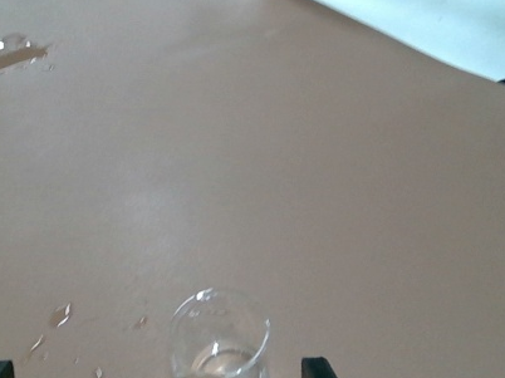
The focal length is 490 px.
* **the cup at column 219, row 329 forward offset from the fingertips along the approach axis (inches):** 5.4
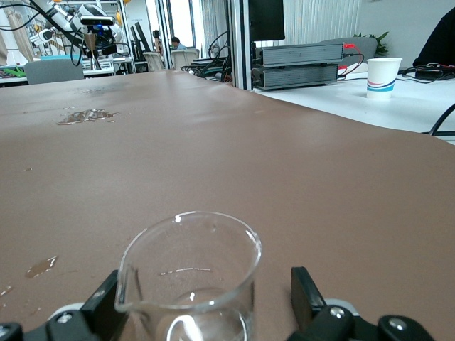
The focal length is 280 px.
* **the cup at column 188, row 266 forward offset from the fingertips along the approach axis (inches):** 0.5
